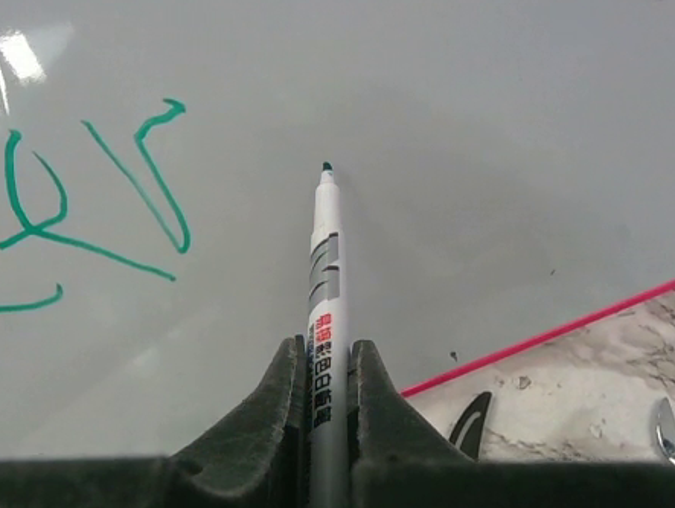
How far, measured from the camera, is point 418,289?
260mm

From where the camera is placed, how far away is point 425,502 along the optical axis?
0.107 feet

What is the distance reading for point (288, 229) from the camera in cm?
22.9

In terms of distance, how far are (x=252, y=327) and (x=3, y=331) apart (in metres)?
0.096

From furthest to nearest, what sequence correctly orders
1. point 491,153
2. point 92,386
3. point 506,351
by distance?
1. point 506,351
2. point 92,386
3. point 491,153

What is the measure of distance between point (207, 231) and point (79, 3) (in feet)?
0.276

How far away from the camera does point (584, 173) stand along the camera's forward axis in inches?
9.36

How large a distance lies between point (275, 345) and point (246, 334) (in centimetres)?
1.5

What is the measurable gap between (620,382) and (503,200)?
0.126m

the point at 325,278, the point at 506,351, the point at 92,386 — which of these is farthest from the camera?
the point at 506,351

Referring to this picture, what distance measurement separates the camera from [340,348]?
0.135 metres

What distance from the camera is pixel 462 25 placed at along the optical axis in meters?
0.193

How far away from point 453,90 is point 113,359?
174 millimetres

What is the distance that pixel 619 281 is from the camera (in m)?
0.282

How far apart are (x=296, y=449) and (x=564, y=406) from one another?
0.780 ft

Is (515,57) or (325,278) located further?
(515,57)

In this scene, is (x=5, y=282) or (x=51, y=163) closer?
(x=51, y=163)

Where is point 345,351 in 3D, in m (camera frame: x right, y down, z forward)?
(0.002, 0.022, 0.135)

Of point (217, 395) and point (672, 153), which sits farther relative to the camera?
point (217, 395)

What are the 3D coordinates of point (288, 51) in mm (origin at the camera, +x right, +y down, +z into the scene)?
(-15, -63, 190)

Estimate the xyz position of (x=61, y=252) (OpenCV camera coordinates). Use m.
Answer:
(-0.100, 0.000, 0.221)

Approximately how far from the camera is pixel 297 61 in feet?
0.631

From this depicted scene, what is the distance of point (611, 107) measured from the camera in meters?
0.221
